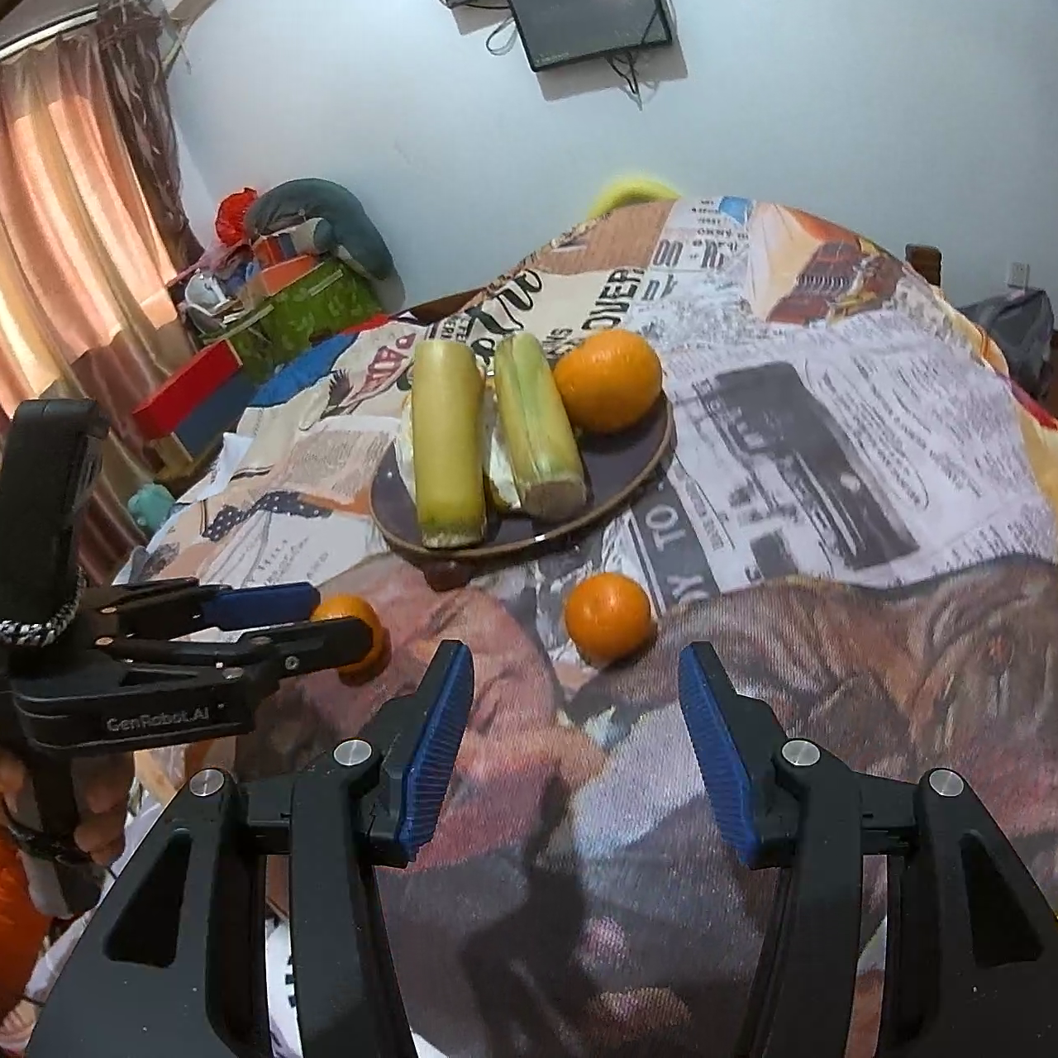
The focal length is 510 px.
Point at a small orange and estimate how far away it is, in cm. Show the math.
Location: (607, 380)
Edge pixels: (588, 338), (631, 424)
Span in the image = √((631 − 588)² + (424 − 338)²) = 96 px
Actual span ≈ 5.5 cm
Depth = focal length × actual span / span in the image = 510 × 5.5 / 96 = 29.2 cm
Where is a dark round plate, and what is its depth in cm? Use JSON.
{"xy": [617, 463], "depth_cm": 28.1}
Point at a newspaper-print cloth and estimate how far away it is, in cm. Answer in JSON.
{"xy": [892, 548], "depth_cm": 21.1}
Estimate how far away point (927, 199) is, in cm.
97.0
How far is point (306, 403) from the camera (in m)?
0.492
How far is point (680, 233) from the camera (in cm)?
55.9
